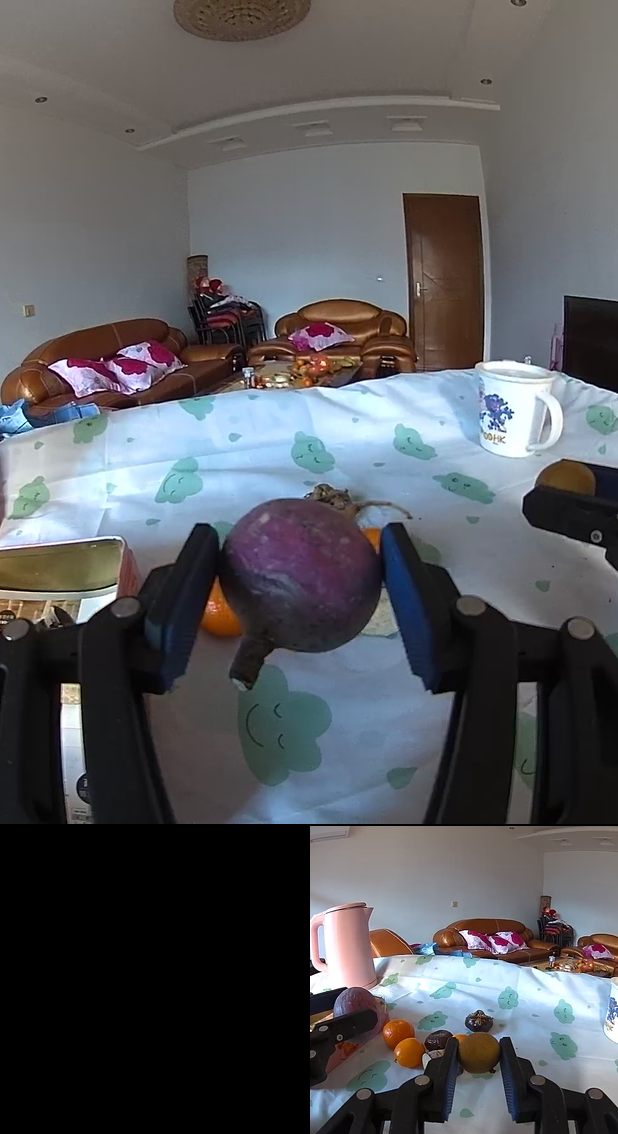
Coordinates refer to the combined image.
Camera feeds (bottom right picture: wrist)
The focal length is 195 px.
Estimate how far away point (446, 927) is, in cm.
292.1
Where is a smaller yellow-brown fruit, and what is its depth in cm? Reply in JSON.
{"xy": [479, 1052], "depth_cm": 10.1}
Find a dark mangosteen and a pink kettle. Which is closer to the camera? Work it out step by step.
Dark mangosteen: pixel (479, 1021), depth ≈ 29.1 cm
Pink kettle: pixel (346, 947), depth ≈ 38.7 cm
Compare the depths: 29.1 < 38.7
Closer: dark mangosteen
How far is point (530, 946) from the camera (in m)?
3.389
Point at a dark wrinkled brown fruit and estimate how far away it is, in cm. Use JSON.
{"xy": [437, 1040], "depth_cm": 24.5}
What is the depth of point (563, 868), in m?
3.566
